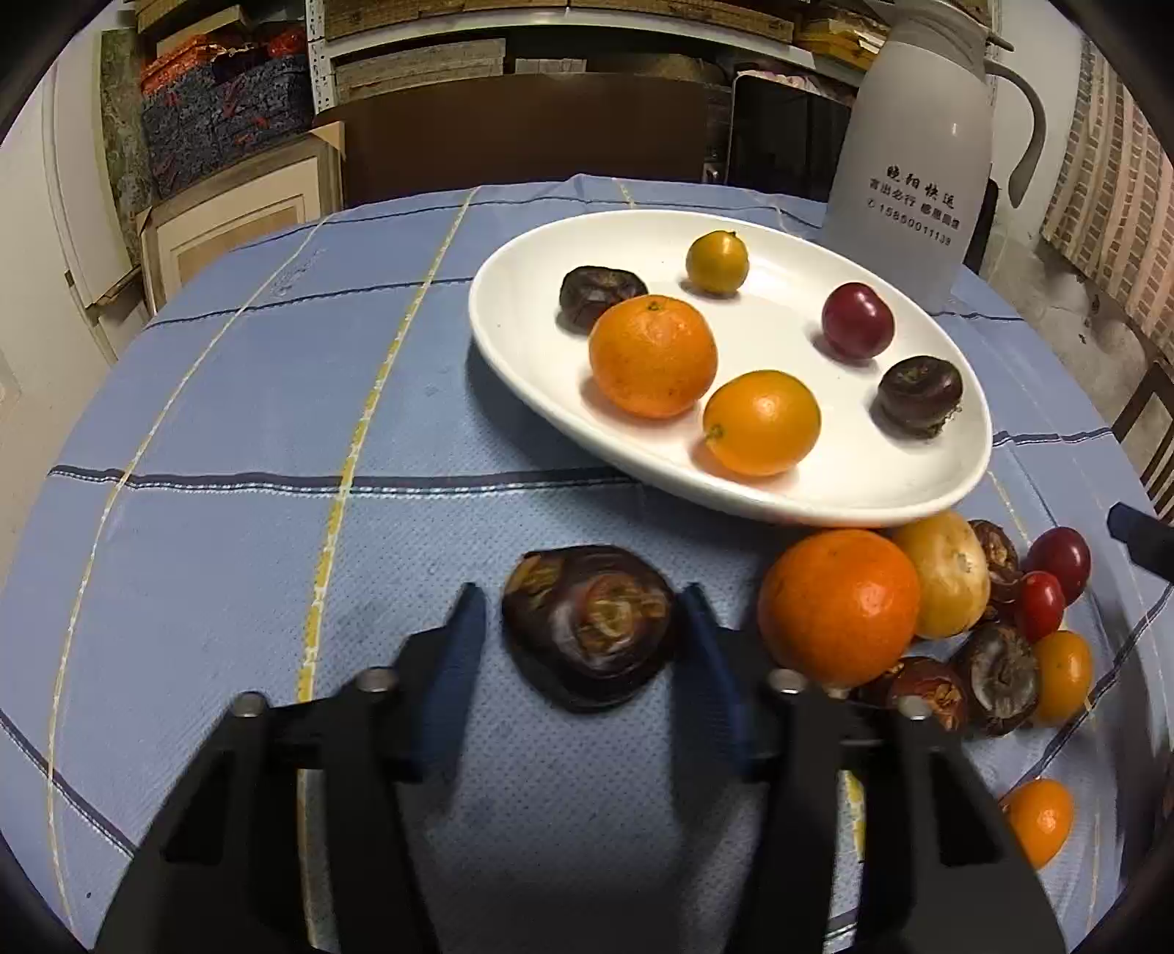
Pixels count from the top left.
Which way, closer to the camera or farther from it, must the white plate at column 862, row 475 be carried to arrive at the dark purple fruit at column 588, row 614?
closer
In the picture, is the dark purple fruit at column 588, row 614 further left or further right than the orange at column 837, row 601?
left
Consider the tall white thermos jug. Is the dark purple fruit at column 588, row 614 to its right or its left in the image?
left
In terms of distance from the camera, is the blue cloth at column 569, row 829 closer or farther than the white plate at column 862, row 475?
closer
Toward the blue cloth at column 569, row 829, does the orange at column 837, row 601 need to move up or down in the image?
down
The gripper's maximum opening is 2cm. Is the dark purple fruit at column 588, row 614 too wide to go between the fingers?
yes
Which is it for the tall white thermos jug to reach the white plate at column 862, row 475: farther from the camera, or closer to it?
closer
